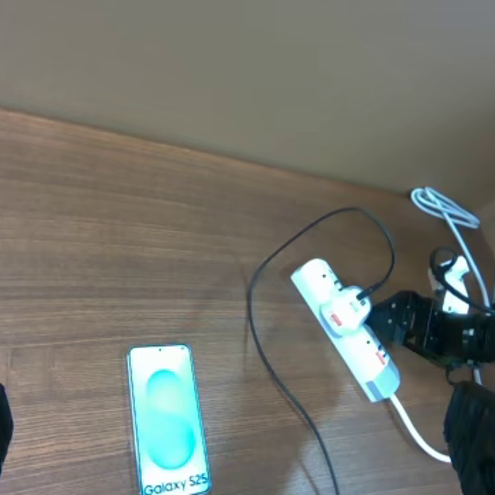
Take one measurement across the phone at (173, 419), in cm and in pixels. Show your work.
Real size ≈ 6.9 cm
Edge pixels: (133, 424), (200, 416)
Size in the image = √((200 - 133)² + (424 - 416)²) = 67 px
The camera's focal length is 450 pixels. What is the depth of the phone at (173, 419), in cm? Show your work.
Depth = focal length × real size / size in the image = 450 × 6.9 / 67 = 46.3 cm
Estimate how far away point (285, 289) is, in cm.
61.1
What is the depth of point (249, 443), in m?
0.481
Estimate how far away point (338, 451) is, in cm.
53.4
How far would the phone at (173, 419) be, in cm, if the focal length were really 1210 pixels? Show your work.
Depth = focal length × real size / size in the image = 1210 × 6.9 / 67 = 124.6 cm
